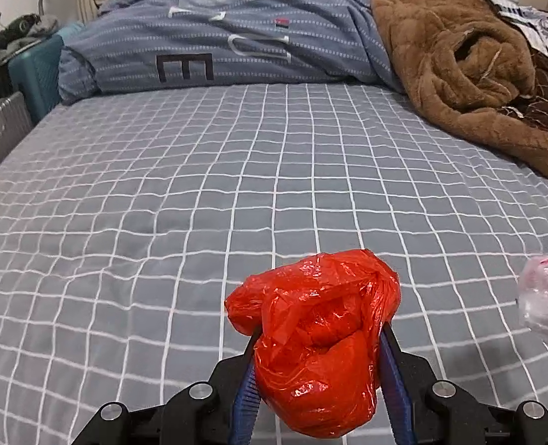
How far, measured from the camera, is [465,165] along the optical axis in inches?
18.89

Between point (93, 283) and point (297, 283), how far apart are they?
0.293 meters

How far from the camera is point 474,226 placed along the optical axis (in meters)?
0.353

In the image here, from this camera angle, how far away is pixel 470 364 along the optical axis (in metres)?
0.218

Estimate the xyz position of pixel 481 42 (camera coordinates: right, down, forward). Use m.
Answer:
(0.480, -0.474, 0.540)

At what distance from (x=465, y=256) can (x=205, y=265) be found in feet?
0.981

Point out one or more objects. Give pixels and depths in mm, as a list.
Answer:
- brown fleece blanket [464,71]: 576 mm
- blue-grey duvet [233,51]: 690 mm

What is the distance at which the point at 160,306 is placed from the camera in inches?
10.89

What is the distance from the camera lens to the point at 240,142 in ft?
1.692

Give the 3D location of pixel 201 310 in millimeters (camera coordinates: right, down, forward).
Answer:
(-70, 81, 276)

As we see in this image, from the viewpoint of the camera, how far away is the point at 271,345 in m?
0.087

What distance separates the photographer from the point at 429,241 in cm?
33.4

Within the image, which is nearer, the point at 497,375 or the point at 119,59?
the point at 497,375

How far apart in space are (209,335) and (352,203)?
0.238 metres

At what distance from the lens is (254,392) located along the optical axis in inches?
3.30

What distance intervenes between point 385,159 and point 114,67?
2.483 ft

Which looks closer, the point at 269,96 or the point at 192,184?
the point at 192,184

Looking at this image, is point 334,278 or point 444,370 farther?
point 444,370
